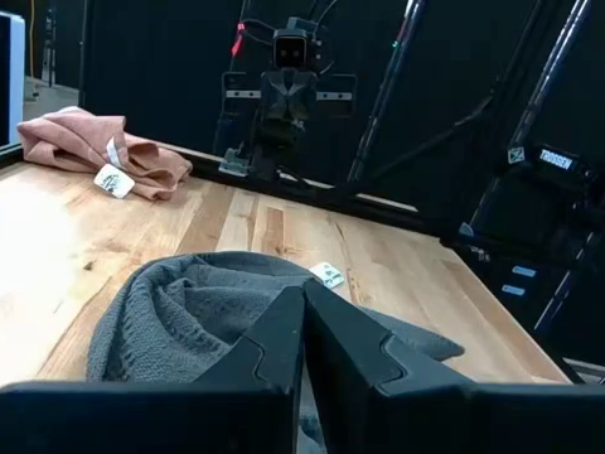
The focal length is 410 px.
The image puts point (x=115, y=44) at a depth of 94 centimeters.
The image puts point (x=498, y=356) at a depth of 45 centimeters.
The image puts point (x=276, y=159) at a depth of 72 centimeters.
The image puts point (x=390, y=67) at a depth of 89 centimeters.
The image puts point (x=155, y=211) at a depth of 54 centimeters.
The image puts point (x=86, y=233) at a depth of 44 centimeters.
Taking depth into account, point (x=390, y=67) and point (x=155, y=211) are 61 centimeters apart.
